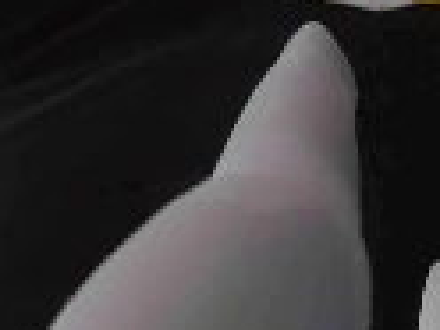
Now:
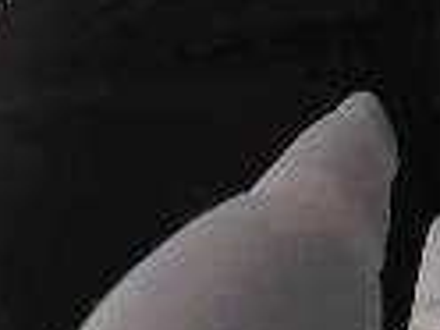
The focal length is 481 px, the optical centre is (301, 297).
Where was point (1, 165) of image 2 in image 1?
out of view
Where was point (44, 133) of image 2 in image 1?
out of view
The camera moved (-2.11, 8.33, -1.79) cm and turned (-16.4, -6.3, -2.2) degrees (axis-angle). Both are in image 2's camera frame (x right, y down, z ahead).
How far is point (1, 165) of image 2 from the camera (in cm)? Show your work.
In image 1: out of view, so can't triangulate
Estimated depth ≈ 93.2 cm
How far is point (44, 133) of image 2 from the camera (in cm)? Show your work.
In image 1: out of view, so can't triangulate
Estimated depth ≈ 89.3 cm
